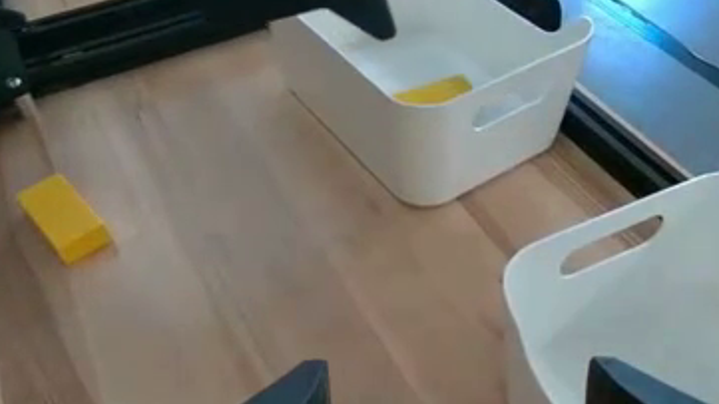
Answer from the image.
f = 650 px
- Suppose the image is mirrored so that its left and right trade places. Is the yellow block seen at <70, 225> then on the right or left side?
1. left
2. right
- 2
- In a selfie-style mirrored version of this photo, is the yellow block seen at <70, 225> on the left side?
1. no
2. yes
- 1
